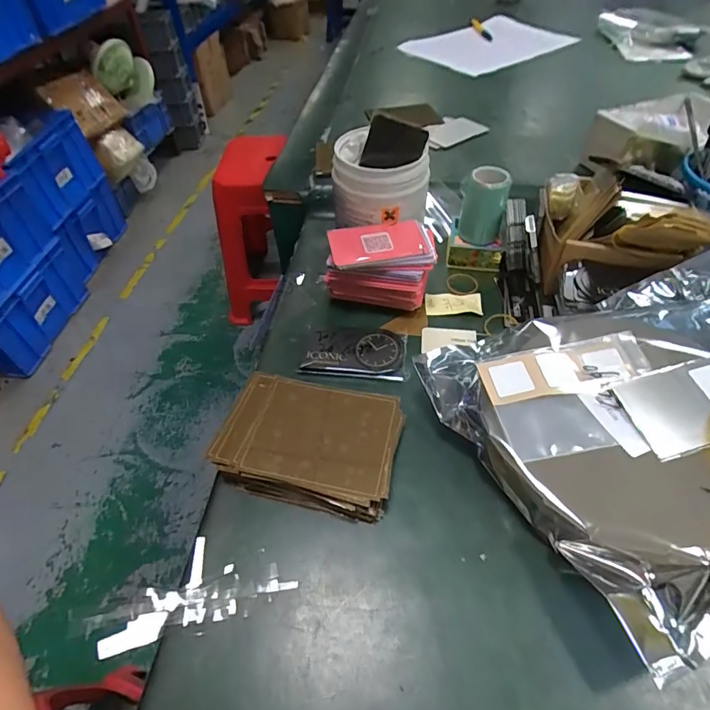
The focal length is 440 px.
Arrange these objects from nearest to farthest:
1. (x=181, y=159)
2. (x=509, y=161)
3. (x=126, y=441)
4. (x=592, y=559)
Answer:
(x=592, y=559) → (x=509, y=161) → (x=126, y=441) → (x=181, y=159)

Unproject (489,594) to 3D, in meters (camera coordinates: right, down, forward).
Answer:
(0.082, 0.146, 0.267)

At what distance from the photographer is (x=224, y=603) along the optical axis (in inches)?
10.52

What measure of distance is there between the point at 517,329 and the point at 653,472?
134 millimetres

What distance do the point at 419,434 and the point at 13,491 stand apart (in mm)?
1235

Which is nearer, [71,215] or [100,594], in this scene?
[100,594]

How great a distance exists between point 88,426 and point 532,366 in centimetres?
126.4

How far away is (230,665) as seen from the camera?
0.247 m

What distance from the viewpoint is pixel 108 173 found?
1.826 meters

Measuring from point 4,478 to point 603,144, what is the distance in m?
1.464

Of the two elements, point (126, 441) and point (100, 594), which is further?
point (126, 441)

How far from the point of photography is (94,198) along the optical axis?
1637 mm

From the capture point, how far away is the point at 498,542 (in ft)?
0.937

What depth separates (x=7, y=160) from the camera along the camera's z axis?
119.6cm

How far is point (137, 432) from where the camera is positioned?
47.53 inches

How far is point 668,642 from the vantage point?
0.226 m

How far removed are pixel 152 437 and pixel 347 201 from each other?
3.363 ft

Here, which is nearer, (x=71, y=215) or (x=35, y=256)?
(x=35, y=256)

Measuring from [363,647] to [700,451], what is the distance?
238 millimetres

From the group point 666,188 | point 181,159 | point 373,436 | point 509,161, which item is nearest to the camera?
point 373,436

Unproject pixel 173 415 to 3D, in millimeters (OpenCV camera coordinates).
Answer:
(-519, 172, 1249)

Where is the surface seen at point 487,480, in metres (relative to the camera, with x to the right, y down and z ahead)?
(0.094, 0.090, 0.313)

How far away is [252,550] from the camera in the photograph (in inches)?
11.42
